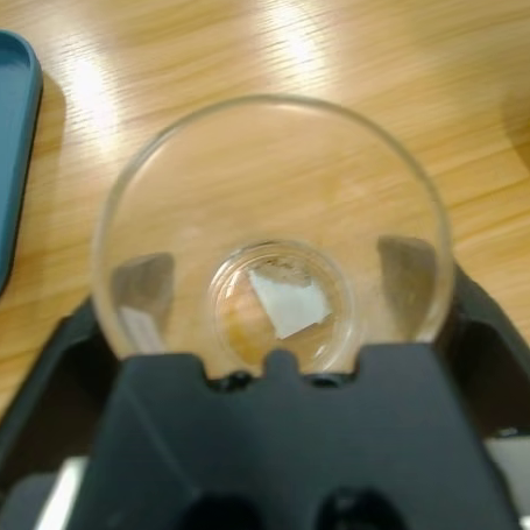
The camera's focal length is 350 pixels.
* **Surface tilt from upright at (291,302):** 87 degrees
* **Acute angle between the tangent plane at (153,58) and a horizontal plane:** 0 degrees
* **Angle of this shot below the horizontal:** 71 degrees
